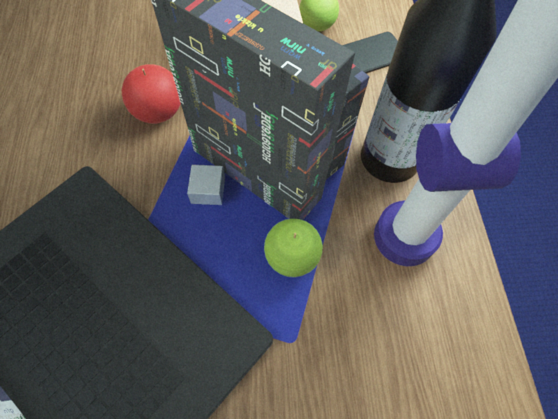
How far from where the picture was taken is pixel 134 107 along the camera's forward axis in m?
0.586

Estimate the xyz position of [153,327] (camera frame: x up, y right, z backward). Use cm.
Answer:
(-13.7, -14.7, -49.1)

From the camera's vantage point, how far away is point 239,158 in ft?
1.731

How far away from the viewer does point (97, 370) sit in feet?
1.534

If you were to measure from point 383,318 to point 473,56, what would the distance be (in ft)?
1.006

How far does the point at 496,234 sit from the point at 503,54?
4.241 ft

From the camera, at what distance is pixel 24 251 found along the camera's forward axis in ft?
1.732

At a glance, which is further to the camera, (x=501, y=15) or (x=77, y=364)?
(x=501, y=15)

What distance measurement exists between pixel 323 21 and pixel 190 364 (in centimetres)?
56.0

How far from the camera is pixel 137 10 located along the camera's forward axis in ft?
2.455

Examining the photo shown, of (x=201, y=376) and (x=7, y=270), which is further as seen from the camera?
(x=7, y=270)

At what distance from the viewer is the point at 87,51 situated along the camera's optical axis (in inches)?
27.66

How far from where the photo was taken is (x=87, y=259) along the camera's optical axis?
1.725ft

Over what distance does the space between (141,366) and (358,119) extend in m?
0.455

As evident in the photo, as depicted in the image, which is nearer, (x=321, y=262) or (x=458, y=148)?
(x=458, y=148)

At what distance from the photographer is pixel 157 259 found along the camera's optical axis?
528mm

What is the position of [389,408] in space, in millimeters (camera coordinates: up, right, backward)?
(-222, 124, -469)
